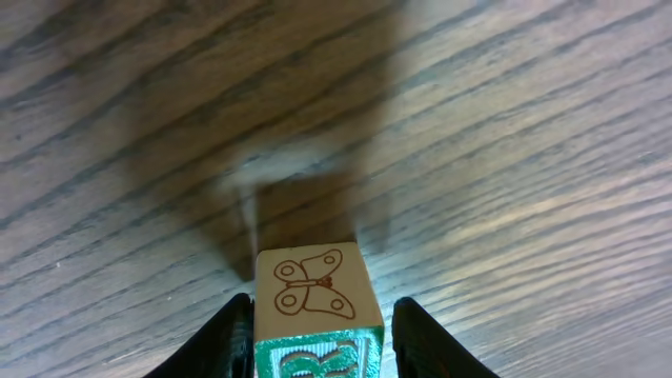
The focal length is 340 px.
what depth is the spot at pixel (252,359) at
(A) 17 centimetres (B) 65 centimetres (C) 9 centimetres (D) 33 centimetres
C
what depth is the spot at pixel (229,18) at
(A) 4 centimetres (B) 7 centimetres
B
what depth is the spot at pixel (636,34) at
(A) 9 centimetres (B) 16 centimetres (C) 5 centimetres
A
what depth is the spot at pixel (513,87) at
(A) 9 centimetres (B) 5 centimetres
A
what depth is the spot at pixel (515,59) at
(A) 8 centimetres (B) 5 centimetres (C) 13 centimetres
A
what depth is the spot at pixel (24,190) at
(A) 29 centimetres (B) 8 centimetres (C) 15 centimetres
B
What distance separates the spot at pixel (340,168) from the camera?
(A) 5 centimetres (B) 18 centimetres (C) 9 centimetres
C
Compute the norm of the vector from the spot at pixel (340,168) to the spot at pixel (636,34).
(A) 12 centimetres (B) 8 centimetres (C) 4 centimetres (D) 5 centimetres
B
